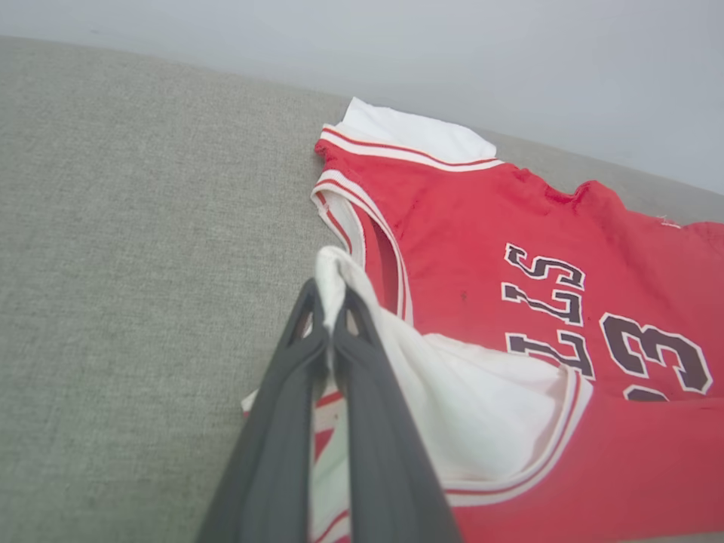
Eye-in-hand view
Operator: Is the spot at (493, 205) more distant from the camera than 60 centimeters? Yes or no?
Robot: no
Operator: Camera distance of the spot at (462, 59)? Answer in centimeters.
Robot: 49.0 centimeters
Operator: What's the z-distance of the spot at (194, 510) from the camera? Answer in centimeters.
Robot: 14.2 centimeters
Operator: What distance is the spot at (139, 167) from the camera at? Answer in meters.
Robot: 0.227 meters
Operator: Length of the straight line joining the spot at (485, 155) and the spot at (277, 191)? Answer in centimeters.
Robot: 19.4 centimeters
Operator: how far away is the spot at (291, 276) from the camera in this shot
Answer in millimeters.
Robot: 211 millimeters
